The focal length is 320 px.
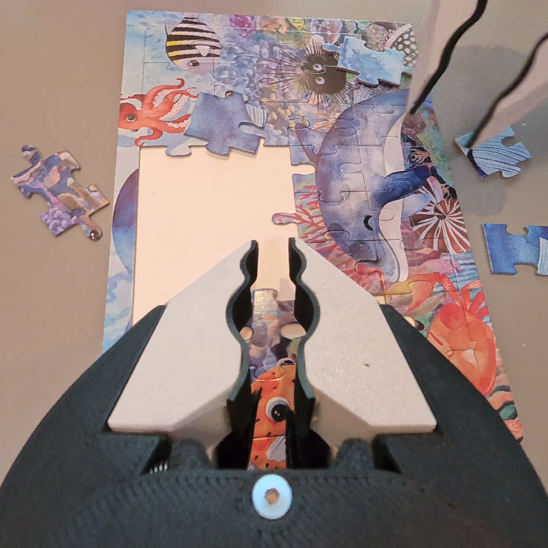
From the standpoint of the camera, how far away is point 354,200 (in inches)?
7.93

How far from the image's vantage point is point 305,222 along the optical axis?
194 millimetres

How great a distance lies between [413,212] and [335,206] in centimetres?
5.1

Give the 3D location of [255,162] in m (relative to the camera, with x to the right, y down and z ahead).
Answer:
(-0.012, -0.072, 0.203)

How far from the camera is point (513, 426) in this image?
0.169 metres

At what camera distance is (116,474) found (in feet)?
0.182

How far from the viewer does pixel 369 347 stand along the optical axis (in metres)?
0.080

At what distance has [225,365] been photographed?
2.97 inches

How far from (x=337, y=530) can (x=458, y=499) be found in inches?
0.87

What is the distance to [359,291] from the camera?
10.0 centimetres

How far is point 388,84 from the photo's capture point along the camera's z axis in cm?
23.4

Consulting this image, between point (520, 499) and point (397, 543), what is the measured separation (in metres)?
0.025

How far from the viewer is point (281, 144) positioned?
20.9 cm

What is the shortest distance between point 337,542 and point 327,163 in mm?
199

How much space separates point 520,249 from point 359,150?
120mm

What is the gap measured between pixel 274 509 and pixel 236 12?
11.96 inches

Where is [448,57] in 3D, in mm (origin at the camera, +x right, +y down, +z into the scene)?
(88, -109, 160)

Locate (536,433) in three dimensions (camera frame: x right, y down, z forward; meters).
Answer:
(0.140, 0.085, 0.169)
